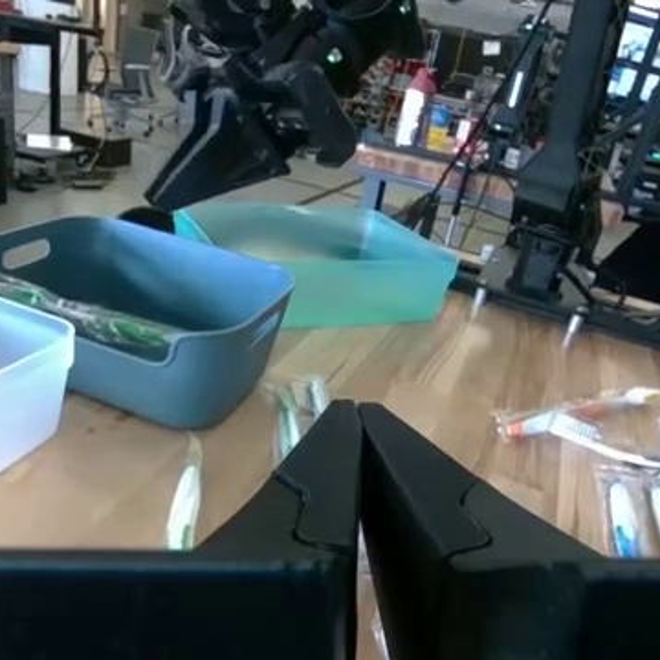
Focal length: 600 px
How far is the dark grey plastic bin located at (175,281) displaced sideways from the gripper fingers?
Left by 0.114 m
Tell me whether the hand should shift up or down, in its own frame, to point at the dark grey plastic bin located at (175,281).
Down
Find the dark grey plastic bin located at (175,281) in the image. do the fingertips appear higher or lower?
Lower
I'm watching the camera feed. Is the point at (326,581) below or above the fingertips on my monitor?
Below
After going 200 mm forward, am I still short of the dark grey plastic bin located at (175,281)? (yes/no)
Yes
